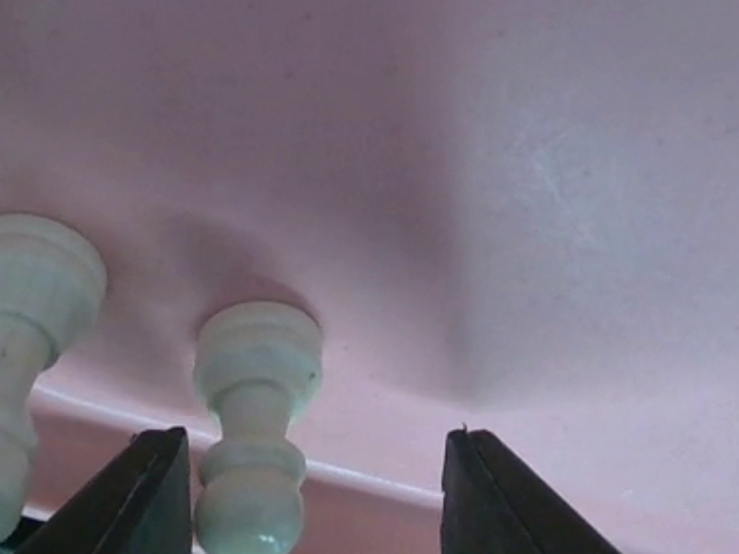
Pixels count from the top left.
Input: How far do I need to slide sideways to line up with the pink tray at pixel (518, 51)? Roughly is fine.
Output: 2 cm right or so.
